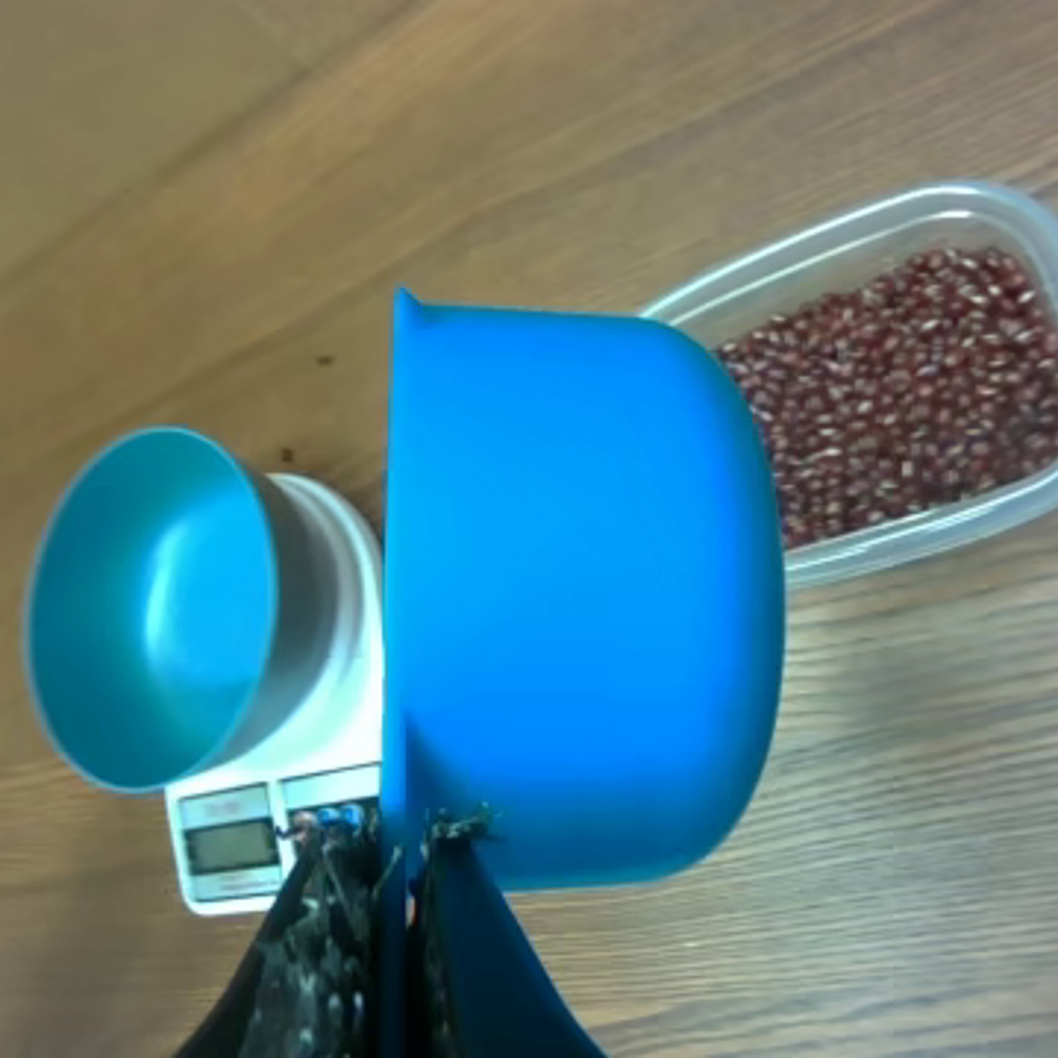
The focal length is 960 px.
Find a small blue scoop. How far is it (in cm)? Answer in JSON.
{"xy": [583, 545], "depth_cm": 9.6}
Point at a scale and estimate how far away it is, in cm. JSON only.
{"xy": [310, 768], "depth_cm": 46.8}
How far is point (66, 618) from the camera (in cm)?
48.7
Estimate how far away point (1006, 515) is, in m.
0.290
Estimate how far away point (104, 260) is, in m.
0.668
